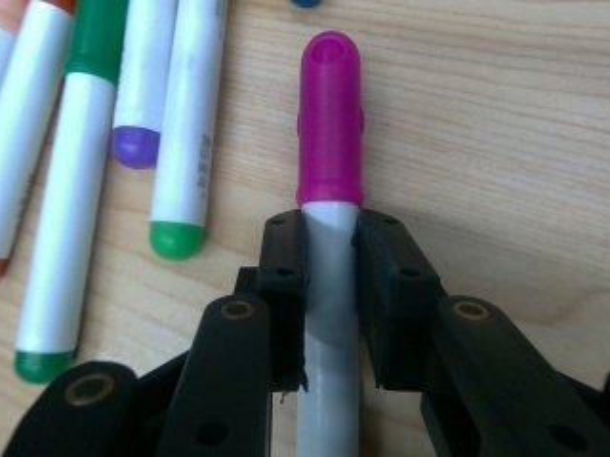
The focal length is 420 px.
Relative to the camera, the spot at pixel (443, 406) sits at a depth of 71 millimetres.
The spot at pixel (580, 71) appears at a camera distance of 116 millimetres.
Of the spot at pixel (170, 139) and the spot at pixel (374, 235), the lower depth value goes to the spot at pixel (374, 235).
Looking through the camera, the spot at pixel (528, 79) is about 117 millimetres away.
